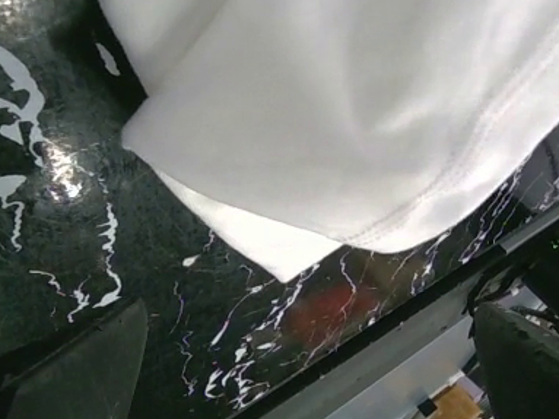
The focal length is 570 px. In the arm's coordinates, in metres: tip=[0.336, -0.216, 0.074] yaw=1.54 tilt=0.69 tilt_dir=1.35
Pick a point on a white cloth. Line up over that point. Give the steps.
White cloth: at (356, 47)
Spot straight below the gripper: (228, 210)
Gap right in the image ≈ 0.029 m
Gap up in the image ≈ 0.053 m
Image right, in the arm's axes = (cos(yaw), sin(yaw)) = (cos(1.54), sin(1.54)) = (0.031, 1.000)
Image up, in the arm's axes = (-sin(yaw), cos(yaw)) = (-1.000, 0.031)
Move = gap right · image right + gap up · image up = 0.029 · (0.031, 1.000) + 0.053 · (-1.000, 0.031) = (-0.052, 0.031) m
Target = tip + move = (0.336, -0.216) + (-0.052, 0.031) = (0.284, -0.185) m
Length of the move = √((-0.052)² + 0.031²) = 0.061 m
Lined up before moving (within 0.02 m)? 0.061 ≥ 0.02, so no
